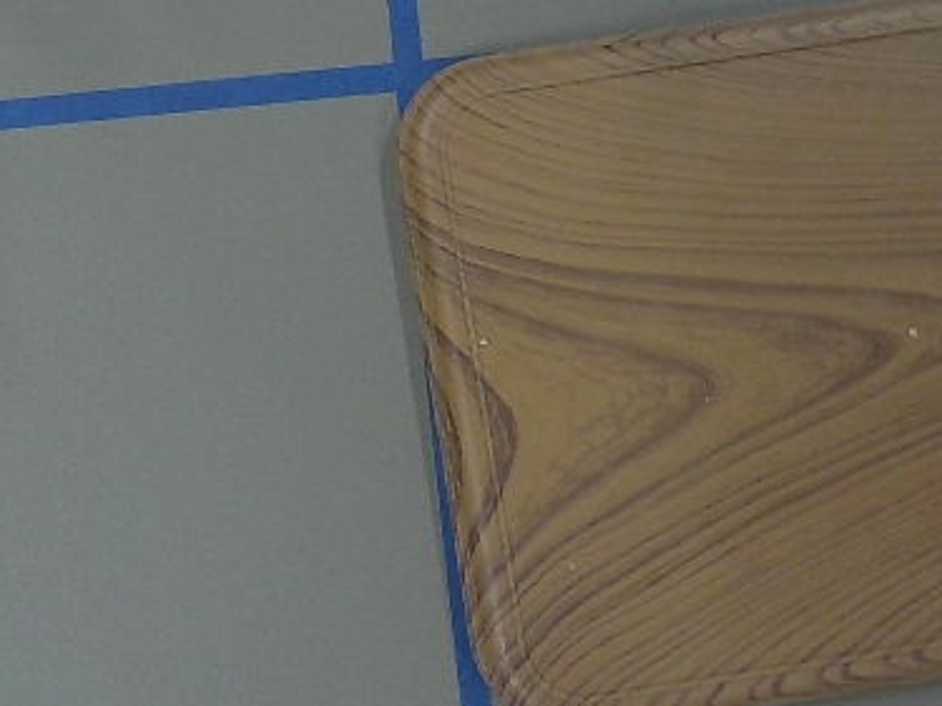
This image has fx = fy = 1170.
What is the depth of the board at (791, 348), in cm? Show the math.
Real size ~ 21.1 cm
Edge pixels: (743, 24), (842, 690)
Apparent size = sqrt((842 - 743)**2 + (690 - 24)**2) = 673 px
Depth = focal length * real size / apparent size = 1170 * 21.1 / 673 = 36.7 cm
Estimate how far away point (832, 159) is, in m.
0.376
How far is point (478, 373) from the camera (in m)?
0.369
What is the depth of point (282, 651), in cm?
37.3
